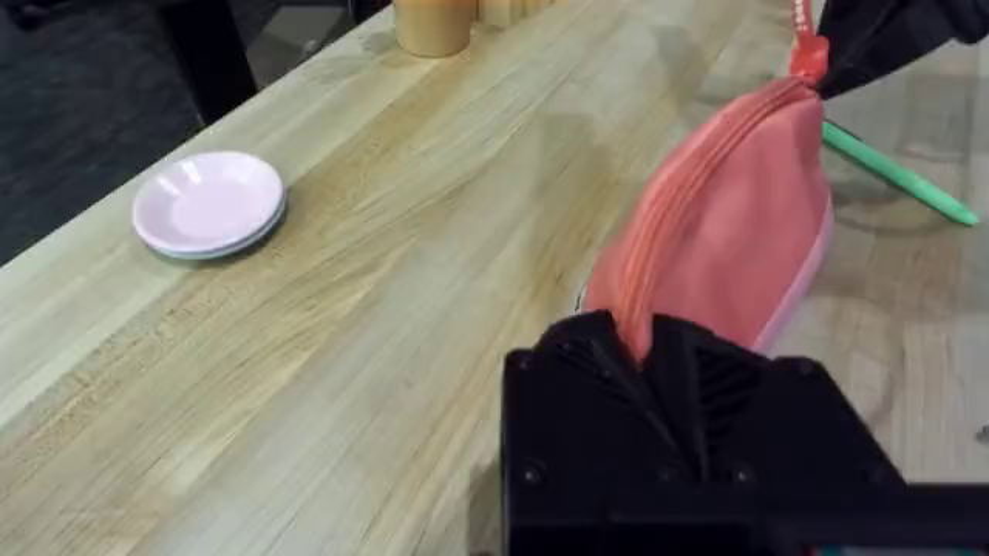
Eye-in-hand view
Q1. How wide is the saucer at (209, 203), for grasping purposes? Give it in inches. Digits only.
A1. 3.2

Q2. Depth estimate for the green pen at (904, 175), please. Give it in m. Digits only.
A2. 0.354

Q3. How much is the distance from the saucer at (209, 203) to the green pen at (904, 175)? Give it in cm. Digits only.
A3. 42.5

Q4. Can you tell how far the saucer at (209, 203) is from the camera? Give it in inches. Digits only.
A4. 12.8

